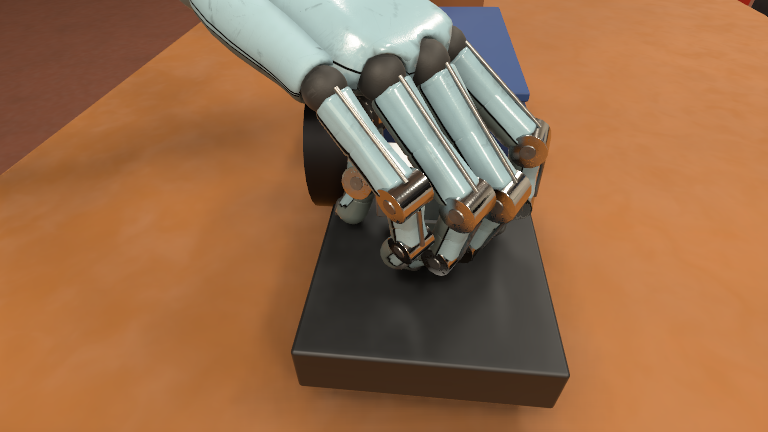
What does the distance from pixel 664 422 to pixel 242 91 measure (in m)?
0.472

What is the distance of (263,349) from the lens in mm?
241

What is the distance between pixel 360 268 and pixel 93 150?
31.9cm

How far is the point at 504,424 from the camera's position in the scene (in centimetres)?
20.9

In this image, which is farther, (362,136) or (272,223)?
(272,223)

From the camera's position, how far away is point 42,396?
22.1cm

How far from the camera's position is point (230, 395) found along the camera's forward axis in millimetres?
221

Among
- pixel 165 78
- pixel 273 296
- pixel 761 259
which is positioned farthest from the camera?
pixel 165 78

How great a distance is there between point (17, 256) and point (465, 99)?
318 mm

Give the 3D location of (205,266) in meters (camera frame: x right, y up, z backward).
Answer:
(-0.119, -0.034, -0.288)

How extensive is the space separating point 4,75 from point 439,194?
348.0cm

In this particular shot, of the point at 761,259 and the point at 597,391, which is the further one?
the point at 761,259

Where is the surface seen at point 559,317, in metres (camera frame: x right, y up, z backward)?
(0.104, -0.060, -0.256)

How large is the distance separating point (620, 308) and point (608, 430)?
0.260 feet

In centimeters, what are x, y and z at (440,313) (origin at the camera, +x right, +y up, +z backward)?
(2.7, -4.6, -20.4)

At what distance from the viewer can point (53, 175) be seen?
0.368 metres

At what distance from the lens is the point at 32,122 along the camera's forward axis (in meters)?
2.180

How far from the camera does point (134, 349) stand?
0.241m

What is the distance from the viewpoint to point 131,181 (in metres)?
0.361

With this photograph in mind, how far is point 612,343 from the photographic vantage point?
24.3cm

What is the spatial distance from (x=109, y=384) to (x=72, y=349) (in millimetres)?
37

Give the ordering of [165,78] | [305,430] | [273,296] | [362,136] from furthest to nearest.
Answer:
[165,78] → [273,296] → [305,430] → [362,136]

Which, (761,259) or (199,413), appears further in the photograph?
(761,259)
